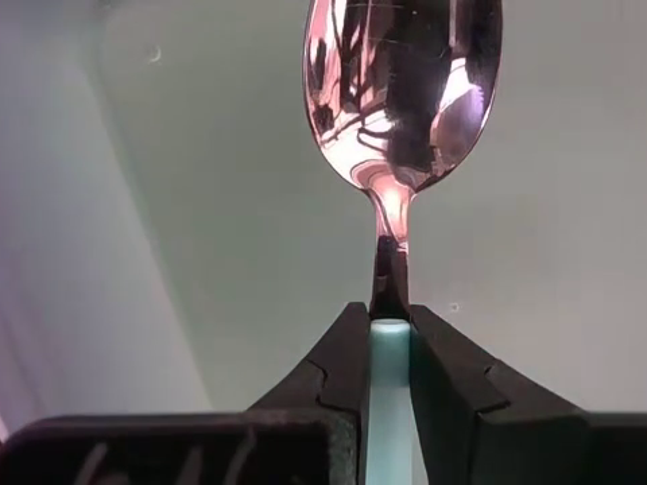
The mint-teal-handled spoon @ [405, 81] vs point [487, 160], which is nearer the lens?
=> the mint-teal-handled spoon @ [405, 81]
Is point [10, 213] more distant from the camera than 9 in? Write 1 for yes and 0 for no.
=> 0
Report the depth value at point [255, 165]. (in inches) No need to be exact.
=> 5 in
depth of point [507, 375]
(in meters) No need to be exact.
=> 0.07 m
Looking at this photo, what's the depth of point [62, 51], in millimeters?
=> 122 mm
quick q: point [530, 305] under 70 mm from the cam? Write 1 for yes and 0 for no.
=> 0
